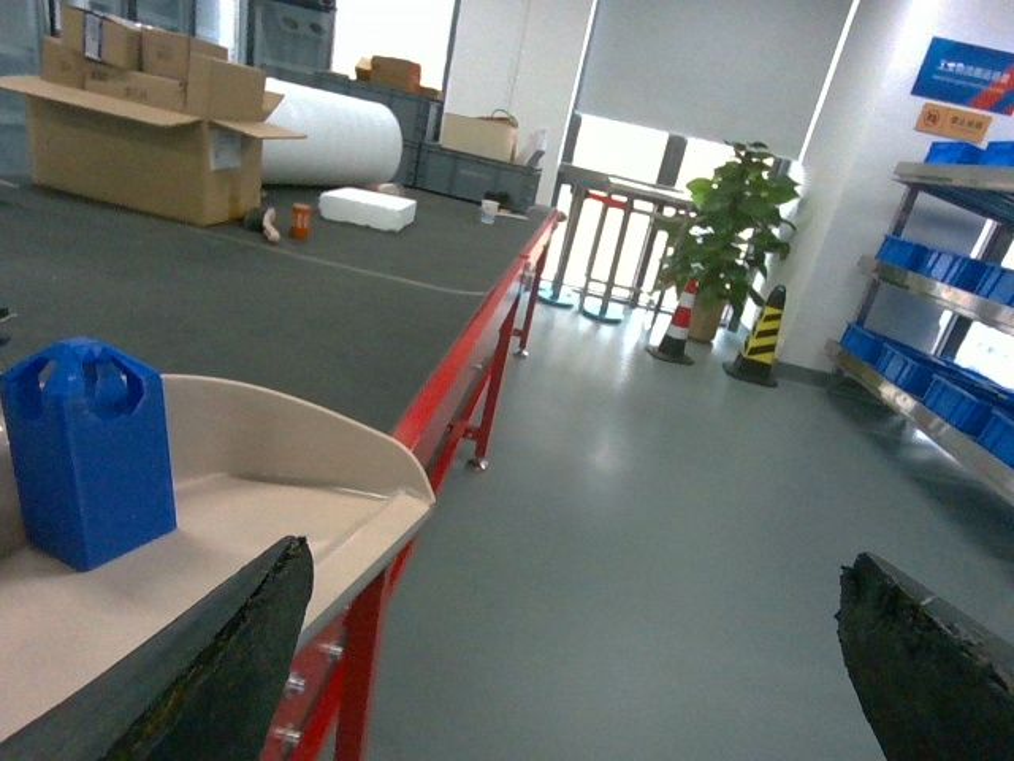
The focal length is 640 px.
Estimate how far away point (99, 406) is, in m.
0.270
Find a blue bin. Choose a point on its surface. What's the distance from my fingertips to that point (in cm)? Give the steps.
Where the fingertips would meet: pixel (574, 537), depth ≈ 10.1 cm
Blue bin: pixel (83, 405), depth ≈ 26.0 cm
Ahead = object depth - fingertip depth = 26.0 - 10.1 = 15.9 cm
Right of the fingertips ≈ -18.7 cm
Down from the fingertips ≈ -1.8 cm
Distance = √(ahead² + right² + down²) = √(15.9² + (-18.7)² + (-1.8)²) = 24.6 cm
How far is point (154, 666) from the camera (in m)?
0.070
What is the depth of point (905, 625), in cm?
8.3
